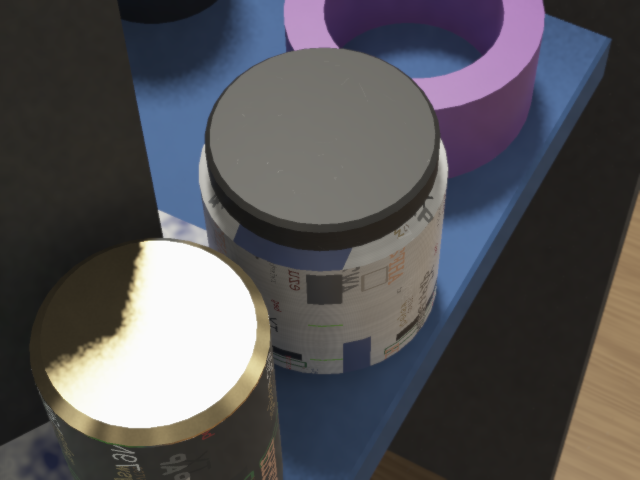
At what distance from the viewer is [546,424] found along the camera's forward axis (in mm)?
1199

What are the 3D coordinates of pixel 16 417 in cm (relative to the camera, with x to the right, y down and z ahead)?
(-11.3, 6.6, 51.0)

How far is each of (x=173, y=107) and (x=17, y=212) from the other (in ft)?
0.646

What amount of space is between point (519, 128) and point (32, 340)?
0.856 feet

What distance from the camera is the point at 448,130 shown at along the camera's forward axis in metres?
0.559

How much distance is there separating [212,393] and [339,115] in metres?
0.122

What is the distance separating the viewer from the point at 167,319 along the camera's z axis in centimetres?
42.1

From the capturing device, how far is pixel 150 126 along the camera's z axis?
60.5 centimetres

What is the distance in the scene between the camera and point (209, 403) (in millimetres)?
404

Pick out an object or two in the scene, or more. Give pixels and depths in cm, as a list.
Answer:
- jar (328, 202): 45.9 cm

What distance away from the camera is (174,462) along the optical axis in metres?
0.412

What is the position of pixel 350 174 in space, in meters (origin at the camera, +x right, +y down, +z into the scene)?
(0.010, -0.022, 0.465)

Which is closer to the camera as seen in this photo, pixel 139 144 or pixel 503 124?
pixel 139 144

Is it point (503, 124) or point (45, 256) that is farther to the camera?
point (503, 124)

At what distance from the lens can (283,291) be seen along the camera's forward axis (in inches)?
18.99

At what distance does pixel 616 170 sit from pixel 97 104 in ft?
1.814

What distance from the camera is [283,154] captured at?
18.52 inches

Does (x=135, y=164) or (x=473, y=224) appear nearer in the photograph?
(x=135, y=164)
